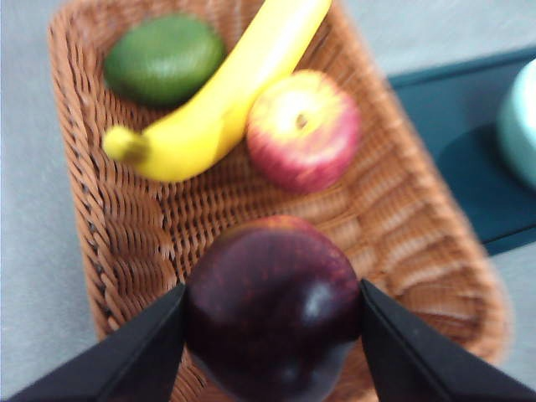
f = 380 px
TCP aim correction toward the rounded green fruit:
7.1 cm to the left and 7.1 cm up.
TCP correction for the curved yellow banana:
3.3 cm to the left and 5.0 cm up.
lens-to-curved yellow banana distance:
23.7 cm.
